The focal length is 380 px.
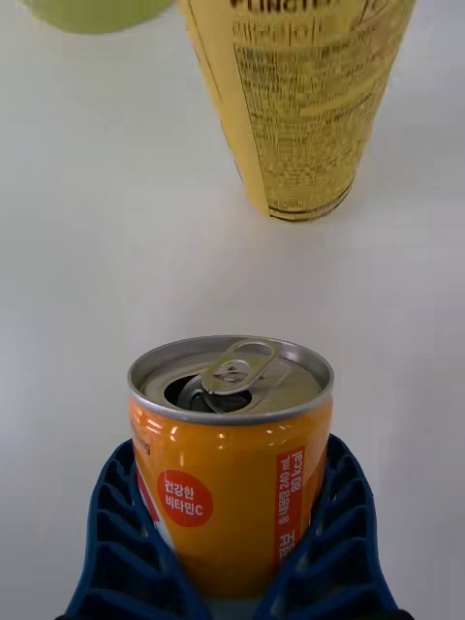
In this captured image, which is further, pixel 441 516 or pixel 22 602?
pixel 22 602

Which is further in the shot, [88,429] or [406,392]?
[88,429]

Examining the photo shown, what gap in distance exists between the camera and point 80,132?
25.1 cm

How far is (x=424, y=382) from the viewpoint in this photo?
0.667ft

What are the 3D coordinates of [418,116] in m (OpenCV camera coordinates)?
(0.107, -0.111, 0.215)

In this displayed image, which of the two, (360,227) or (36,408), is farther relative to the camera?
(36,408)

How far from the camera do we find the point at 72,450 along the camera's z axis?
0.769ft

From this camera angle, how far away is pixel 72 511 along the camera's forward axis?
0.23 metres

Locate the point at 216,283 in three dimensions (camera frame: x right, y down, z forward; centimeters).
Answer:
(-0.9, -1.6, 22.7)

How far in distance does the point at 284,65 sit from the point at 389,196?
0.14 m

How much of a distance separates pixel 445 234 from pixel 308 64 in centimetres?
15.4

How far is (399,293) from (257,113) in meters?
0.14

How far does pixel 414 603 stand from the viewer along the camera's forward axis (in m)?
0.20

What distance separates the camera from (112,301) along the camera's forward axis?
23.7cm

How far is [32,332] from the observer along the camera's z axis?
24.5 centimetres

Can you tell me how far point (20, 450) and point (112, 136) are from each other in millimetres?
212

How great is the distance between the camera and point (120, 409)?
9.10 inches

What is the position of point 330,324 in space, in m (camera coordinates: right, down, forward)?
(0.056, 0.007, 0.214)

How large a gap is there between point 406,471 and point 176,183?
21.2 cm

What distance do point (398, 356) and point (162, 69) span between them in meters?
0.23

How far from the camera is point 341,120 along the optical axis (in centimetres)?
11.9
